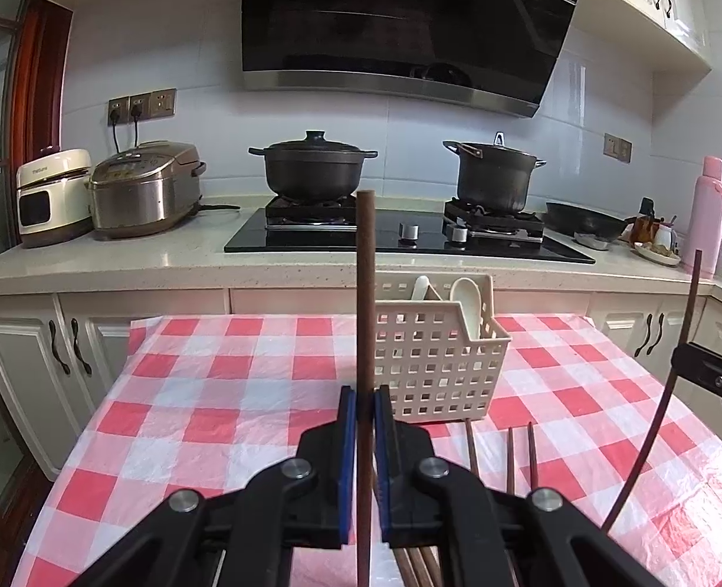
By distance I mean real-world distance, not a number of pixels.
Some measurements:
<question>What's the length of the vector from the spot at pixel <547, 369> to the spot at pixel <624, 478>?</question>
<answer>8.7 in.</answer>
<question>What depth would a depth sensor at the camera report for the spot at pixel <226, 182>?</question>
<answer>41.5 in.</answer>
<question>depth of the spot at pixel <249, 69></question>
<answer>32.7 in.</answer>
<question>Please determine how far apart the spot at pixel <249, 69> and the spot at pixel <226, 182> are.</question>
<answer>14.5 in.</answer>
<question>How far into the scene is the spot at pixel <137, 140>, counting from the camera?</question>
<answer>37.3 in.</answer>
